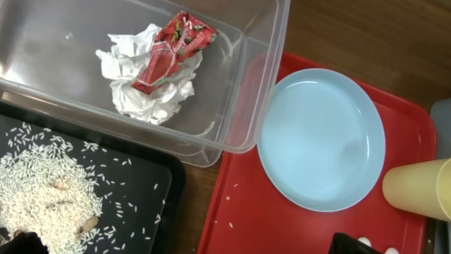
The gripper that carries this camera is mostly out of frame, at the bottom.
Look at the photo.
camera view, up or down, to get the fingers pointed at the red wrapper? Up.
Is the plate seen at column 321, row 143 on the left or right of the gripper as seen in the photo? Right.
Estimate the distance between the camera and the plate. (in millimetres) Around 394 mm.
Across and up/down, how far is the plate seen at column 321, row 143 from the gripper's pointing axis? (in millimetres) 180 mm right, then 101 mm down.
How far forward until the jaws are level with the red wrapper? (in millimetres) Around 305 mm.
